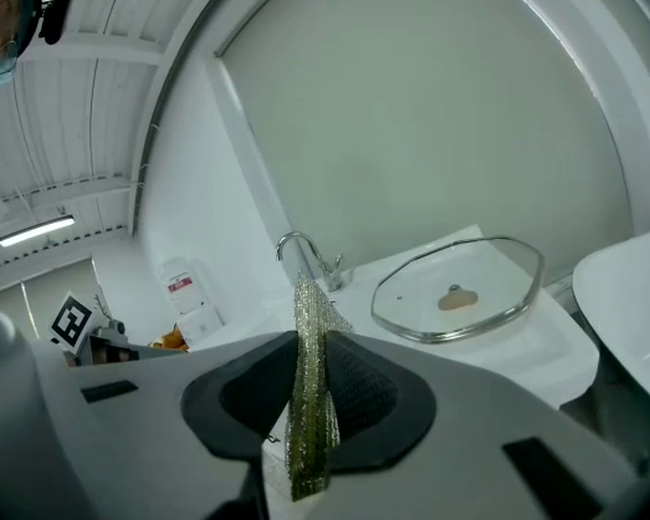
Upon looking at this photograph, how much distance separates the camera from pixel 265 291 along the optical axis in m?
1.038

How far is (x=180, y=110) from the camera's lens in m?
0.969

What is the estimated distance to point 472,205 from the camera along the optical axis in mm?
588

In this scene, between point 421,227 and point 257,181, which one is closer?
point 421,227

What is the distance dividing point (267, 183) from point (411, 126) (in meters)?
0.769

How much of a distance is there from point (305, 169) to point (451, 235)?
0.703 meters

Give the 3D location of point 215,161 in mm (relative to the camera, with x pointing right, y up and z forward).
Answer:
(-653, 581, 918)

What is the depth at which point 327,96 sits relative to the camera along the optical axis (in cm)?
67.6

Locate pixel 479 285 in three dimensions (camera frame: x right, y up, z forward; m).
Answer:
(0.298, -0.055, 0.311)

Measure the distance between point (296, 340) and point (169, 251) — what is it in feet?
7.997

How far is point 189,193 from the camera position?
117.4 centimetres

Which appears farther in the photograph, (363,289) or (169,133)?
(169,133)

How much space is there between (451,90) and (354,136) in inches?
17.22

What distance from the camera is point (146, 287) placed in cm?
281.4

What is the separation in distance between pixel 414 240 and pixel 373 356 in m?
0.752

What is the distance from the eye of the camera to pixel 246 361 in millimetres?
72

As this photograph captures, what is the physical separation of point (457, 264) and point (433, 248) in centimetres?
17.4

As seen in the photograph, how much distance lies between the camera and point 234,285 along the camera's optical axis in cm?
120.1

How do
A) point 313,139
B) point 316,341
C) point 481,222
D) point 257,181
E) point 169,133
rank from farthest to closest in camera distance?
1. point 169,133
2. point 257,181
3. point 313,139
4. point 481,222
5. point 316,341

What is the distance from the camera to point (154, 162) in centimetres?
144.7

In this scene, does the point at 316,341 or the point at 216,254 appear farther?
the point at 216,254

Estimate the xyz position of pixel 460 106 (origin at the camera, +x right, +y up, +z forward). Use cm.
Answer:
(51.7, 54.8, 47.7)

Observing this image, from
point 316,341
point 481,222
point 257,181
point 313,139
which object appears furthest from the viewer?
point 257,181
